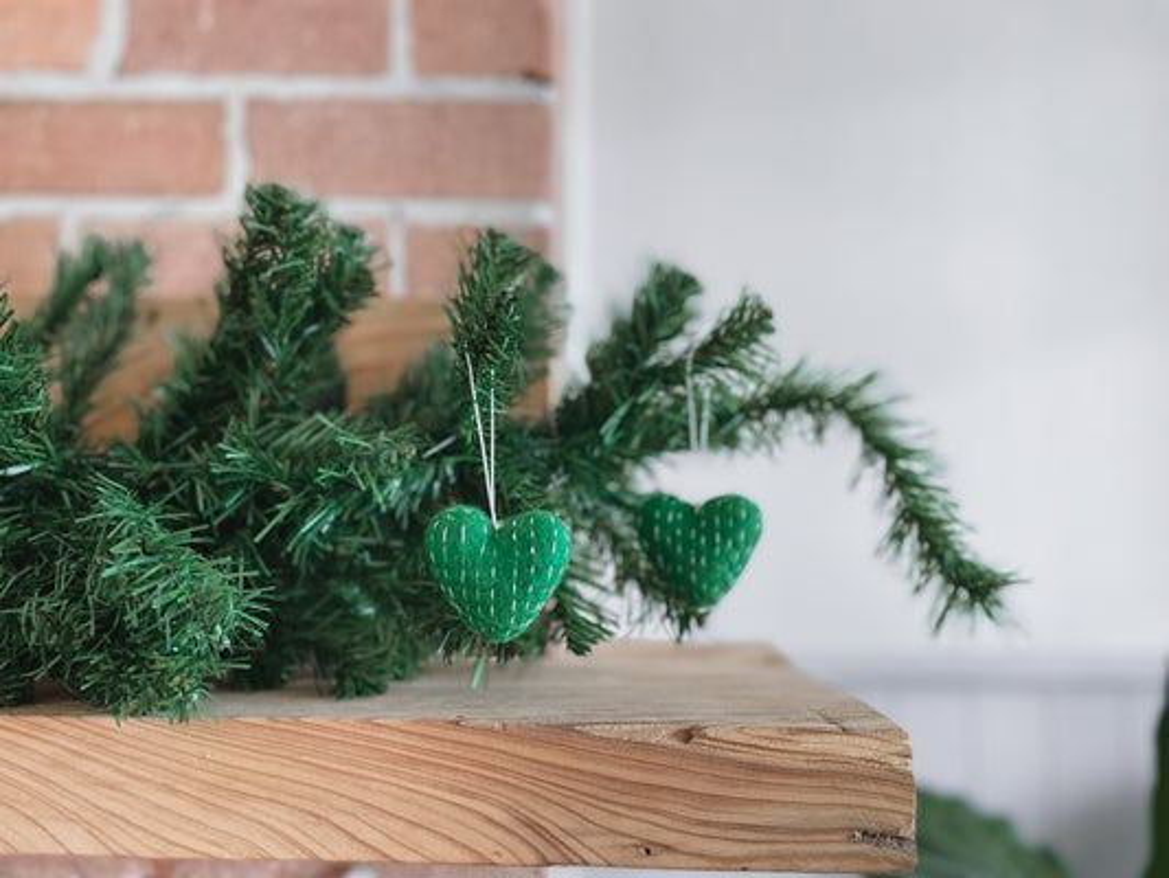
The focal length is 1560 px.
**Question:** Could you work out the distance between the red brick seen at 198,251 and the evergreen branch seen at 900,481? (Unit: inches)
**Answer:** 22.5 in

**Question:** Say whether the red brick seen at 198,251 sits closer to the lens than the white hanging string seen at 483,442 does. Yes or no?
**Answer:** No

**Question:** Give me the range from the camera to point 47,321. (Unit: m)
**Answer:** 0.894 m

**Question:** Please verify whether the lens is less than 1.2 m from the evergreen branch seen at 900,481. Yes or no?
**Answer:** Yes

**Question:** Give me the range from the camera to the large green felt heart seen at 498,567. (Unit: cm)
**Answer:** 64.9 cm

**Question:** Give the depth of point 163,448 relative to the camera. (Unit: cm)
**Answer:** 75.6 cm

